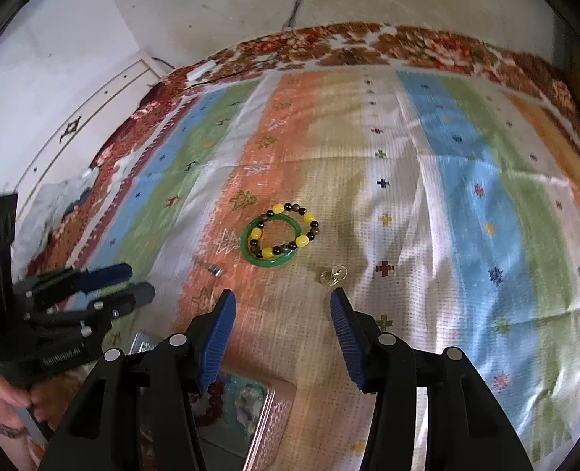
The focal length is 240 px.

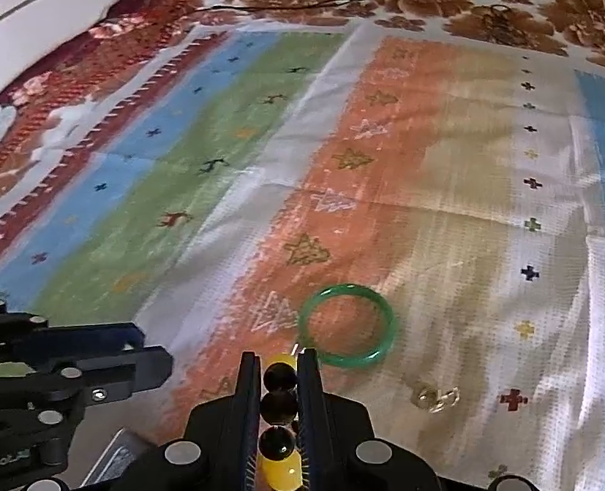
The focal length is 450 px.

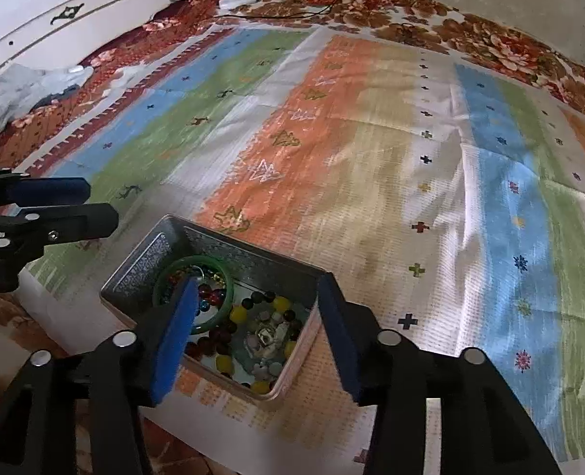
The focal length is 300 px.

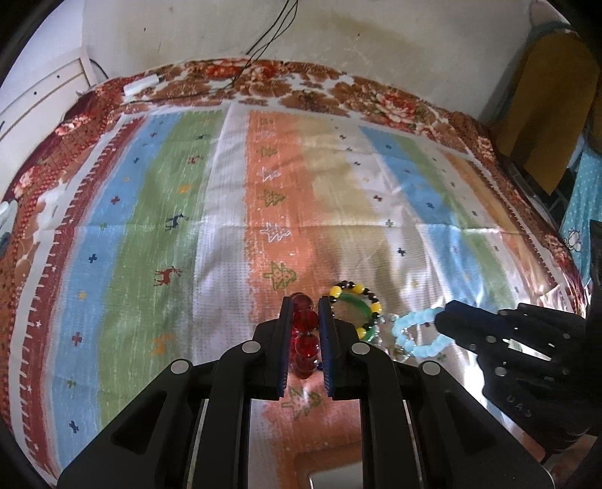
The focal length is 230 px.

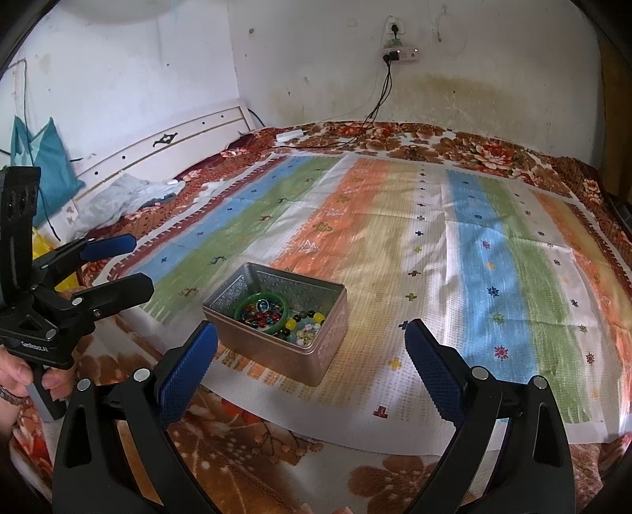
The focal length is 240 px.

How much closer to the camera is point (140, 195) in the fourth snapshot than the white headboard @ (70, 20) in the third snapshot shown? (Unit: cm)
28.4 cm
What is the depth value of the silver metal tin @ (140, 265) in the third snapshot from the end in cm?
21.2 cm
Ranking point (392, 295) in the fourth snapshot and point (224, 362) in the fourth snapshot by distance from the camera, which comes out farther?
Point (392, 295) in the fourth snapshot
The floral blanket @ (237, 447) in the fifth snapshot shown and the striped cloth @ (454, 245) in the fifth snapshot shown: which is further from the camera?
The striped cloth
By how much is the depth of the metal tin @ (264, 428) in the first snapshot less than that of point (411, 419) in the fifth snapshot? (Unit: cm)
6.3 cm
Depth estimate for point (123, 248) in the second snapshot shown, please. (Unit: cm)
41.8 cm
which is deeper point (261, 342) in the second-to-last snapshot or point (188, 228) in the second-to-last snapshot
Point (188, 228) in the second-to-last snapshot
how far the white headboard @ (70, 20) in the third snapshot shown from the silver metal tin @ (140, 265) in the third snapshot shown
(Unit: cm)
104.0 cm
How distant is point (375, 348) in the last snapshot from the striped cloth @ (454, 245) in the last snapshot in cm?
26.2 cm
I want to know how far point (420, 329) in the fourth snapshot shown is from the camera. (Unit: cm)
27.3 cm
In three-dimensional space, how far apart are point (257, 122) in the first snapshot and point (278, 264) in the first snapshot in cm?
32.9 cm
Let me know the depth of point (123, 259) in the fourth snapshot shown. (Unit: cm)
23.5 cm
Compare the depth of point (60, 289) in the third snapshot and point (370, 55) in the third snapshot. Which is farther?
Point (370, 55) in the third snapshot
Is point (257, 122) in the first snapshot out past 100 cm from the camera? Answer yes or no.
No
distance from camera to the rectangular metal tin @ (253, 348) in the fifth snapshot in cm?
23.7 cm
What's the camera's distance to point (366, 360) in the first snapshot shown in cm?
6.7 cm
